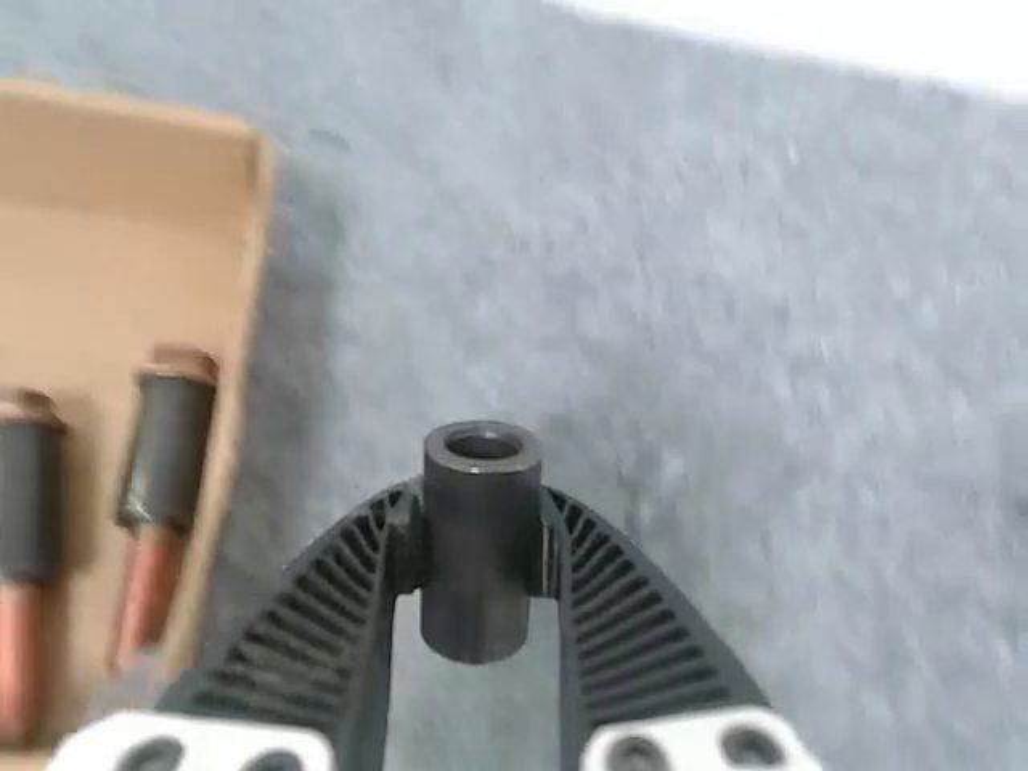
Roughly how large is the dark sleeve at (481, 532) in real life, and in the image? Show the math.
Real size ≈ 3.9 cm
Opposite edges: (480, 421), (484, 664)
Size in the image = √((484 − 480)² + (664 − 421)²) = 243 px
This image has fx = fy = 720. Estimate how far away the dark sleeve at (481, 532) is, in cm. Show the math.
Distance from the camera = focal length × real size / size in the image = 720 × 3.9 / 243 = 11.6 cm
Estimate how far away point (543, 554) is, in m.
0.12
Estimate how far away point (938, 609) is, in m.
0.21
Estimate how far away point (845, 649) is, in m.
0.20
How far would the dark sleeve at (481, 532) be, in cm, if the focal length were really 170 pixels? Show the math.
Distance from the camera = focal length × real size / size in the image = 170 × 3.9 / 243 = 2.7 cm
